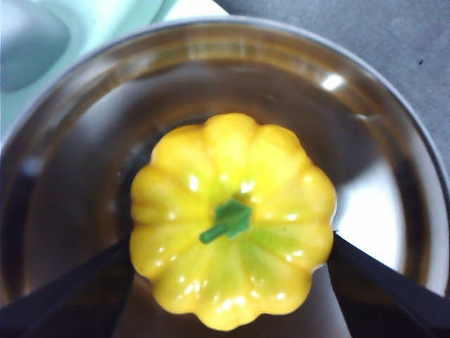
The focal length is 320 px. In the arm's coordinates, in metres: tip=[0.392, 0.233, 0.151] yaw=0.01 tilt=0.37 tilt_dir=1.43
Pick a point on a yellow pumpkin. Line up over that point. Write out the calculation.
Yellow pumpkin: pixel (226, 211)
Going straight down, the gripper lands at: (233, 244)
Offset right in the picture ≈ -0.004 m
Offset up in the picture ≈ 0.017 m
Picture right, in the arm's axes = (cos(yaw), sin(yaw)) = (cos(0.01), sin(0.01)) = (1.000, 0.010)
Picture up, in the arm's axes = (-sin(yaw), cos(yaw)) = (-0.010, 1.000)
Move = offset right × picture right + offset up × picture up = -0.004 × (1.000, 0.010) + 0.017 × (-0.010, 1.000) = (-0.004, 0.017) m
New position = tip + move = (0.392, 0.233) + (-0.004, 0.017) = (0.388, 0.250) m
Length of the move = √((-0.004)² + 0.017²) = 0.017 m
Lined up before the move (within 0.02 m)? 0.017 < 0.02, so yes
